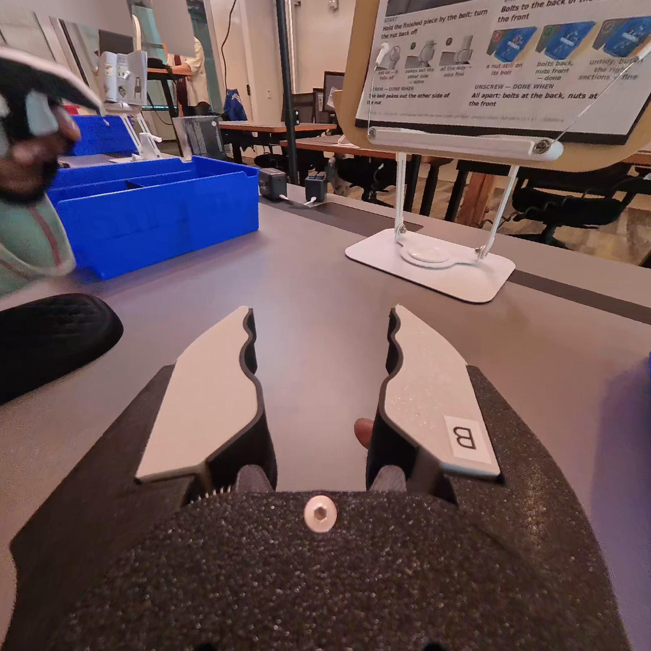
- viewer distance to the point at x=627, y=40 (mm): 219
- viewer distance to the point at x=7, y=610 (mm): 128
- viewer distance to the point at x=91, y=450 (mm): 64
